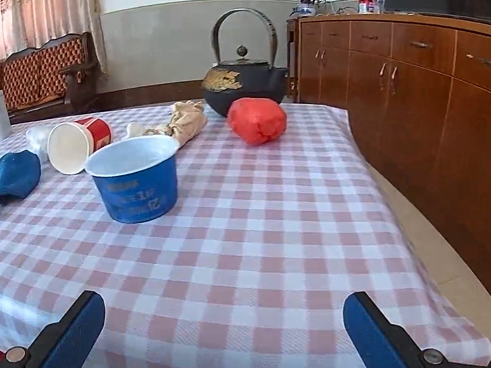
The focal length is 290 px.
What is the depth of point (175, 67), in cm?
239.1
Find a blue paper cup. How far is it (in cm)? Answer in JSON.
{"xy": [132, 173], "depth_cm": 20.2}
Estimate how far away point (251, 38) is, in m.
2.281
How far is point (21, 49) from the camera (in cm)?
198.5
